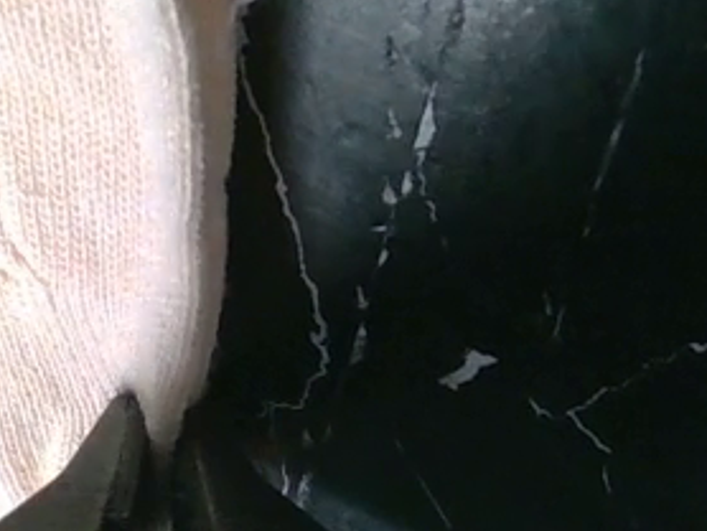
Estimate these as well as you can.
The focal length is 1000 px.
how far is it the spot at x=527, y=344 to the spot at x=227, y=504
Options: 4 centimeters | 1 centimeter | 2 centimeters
4 centimeters
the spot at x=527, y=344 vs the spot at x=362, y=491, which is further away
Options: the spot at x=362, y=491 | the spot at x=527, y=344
the spot at x=362, y=491
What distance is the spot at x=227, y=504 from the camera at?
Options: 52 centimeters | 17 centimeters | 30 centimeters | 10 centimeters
10 centimeters
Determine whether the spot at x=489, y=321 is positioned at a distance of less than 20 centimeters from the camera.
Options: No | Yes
Yes
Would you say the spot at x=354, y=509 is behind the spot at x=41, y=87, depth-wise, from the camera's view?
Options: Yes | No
Yes
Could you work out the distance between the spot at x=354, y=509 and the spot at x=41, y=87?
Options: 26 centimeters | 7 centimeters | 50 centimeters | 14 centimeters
7 centimeters
